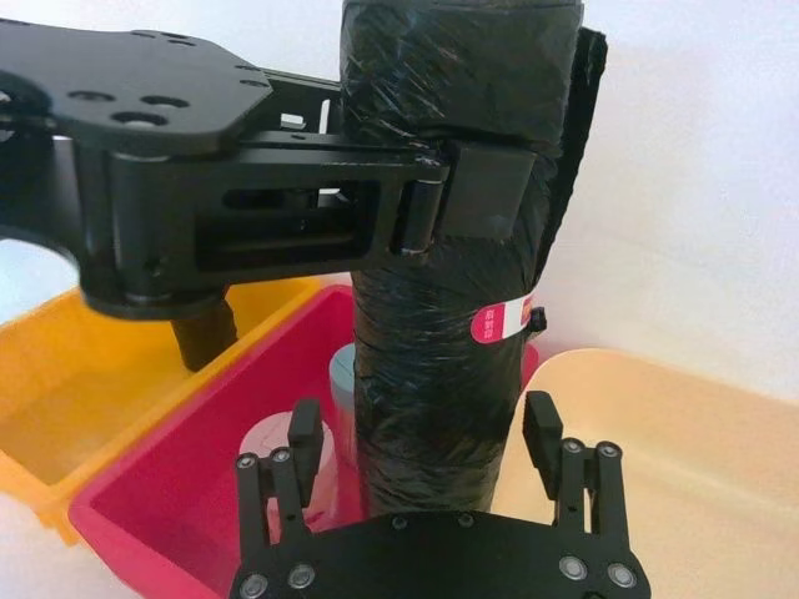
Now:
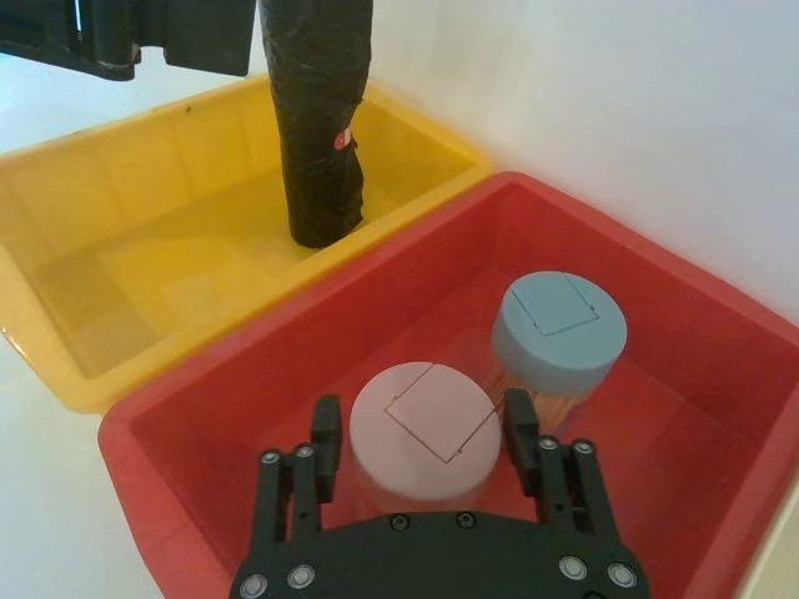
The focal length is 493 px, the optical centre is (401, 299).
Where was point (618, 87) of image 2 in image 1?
hidden
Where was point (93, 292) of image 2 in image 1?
[15, 442]
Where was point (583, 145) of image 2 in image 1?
hidden
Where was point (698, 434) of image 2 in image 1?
hidden
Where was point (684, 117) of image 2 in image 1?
hidden
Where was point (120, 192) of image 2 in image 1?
[31, 357]
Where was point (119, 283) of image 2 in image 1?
[39, 429]
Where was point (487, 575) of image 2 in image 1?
on the gripper
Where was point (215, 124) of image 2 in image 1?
hidden
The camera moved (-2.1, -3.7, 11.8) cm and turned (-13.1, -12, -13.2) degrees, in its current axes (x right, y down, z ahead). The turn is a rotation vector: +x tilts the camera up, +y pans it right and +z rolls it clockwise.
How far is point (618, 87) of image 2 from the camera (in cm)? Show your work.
Match in image 1: hidden, so can't triangulate
Depth by eye: about 25.7 cm
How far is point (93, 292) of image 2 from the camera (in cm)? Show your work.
Match in image 1: (15, 442)
Lens distortion: small
With the camera's turn undone = (15, 442) rotated by (13.1, 12, 13.2) degrees = (158, 249)
Disparity in x = 158 - 93 = 65 px
Pixels from centre = 158 - 401 = -243 px
Depth = (focal length * move right - pixels from centre * move ahead) / disparity = (493 * (-2.1) - (-243) * 11.8) / 65 = (-1035.3 - (-2867.4)) / 65 = 1832.1 / 65 = 28.2 cm
